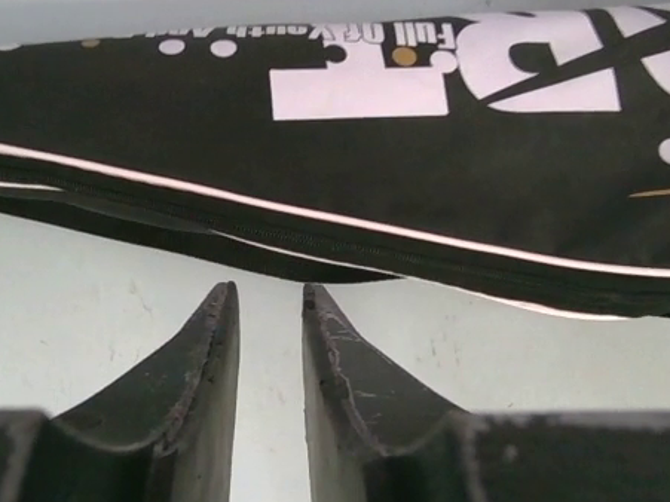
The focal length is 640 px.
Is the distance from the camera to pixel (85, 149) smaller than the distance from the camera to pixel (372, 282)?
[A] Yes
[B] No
A
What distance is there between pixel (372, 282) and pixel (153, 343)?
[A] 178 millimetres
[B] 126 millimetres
B
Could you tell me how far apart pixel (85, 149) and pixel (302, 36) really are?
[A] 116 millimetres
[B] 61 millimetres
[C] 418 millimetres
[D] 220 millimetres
A
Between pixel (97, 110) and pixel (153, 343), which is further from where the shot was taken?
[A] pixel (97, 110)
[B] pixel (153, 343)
B
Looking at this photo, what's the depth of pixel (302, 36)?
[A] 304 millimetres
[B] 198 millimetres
A
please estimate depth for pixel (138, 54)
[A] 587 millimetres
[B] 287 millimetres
B
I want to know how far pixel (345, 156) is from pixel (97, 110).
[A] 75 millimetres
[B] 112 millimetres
B
